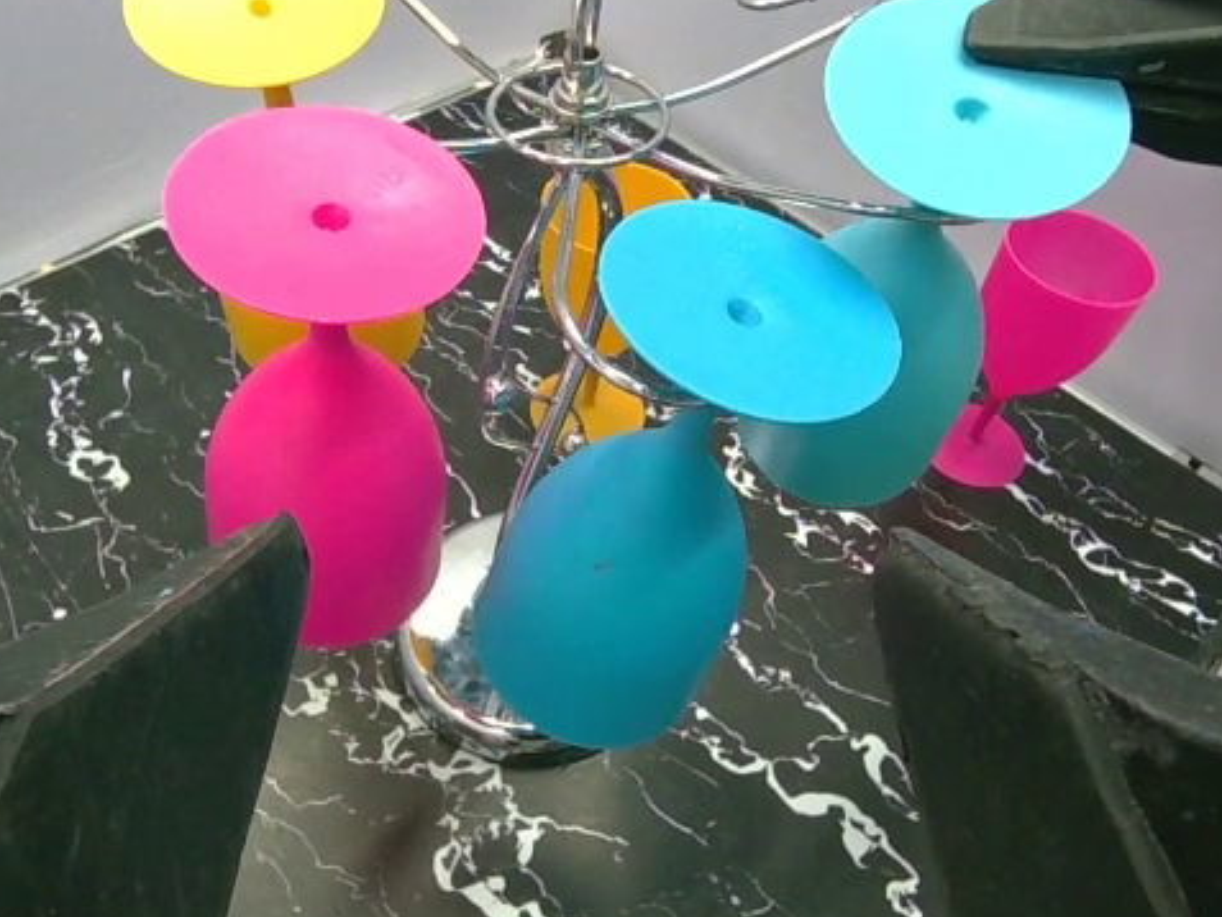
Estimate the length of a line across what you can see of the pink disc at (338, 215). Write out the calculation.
Physical span ≈ 7.4 cm
Edges: (165, 215), (485, 215)
Span in pixels = 485 - 165 = 320 px
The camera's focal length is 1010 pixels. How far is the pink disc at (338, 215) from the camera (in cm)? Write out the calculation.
Distance from the camera = focal length * physical span / span in pixels = 1010 * 7.4 / 320 = 23.4 cm
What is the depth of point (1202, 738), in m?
0.07
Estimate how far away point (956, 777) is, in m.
0.11
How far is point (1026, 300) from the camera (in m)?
0.54
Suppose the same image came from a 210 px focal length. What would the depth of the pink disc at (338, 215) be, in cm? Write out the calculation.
Distance from the camera = focal length * physical span / span in pixels = 210 * 7.4 / 320 = 4.9 cm
